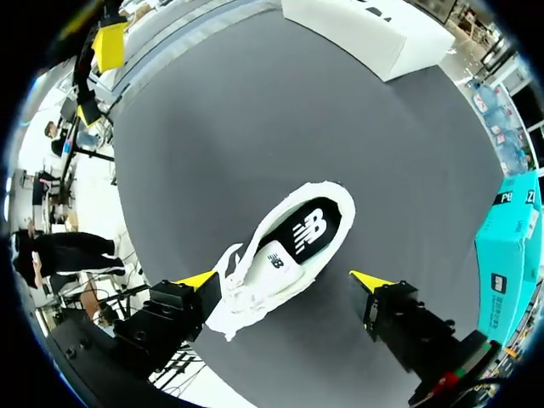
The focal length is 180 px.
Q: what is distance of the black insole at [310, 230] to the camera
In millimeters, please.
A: Around 213 mm
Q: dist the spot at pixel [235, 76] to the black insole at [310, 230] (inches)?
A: Around 13.9 in
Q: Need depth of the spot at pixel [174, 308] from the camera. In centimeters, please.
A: Around 5.6 cm
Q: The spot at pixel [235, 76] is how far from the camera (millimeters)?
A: Around 297 mm
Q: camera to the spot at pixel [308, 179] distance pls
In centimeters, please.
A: Around 27.0 cm
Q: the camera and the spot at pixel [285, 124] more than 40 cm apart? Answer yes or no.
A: No
